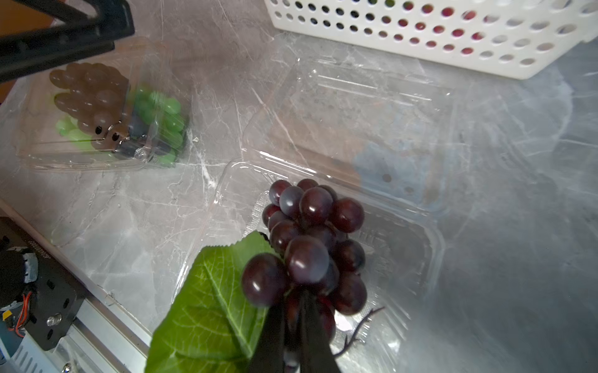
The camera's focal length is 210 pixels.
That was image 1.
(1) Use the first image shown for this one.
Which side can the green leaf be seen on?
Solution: left
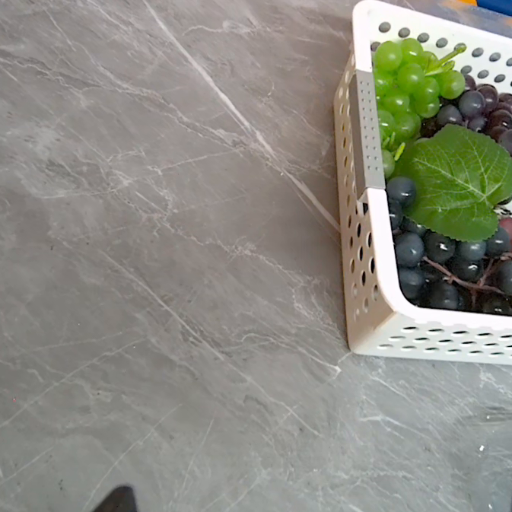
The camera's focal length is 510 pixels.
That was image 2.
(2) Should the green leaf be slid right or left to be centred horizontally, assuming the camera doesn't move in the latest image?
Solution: left
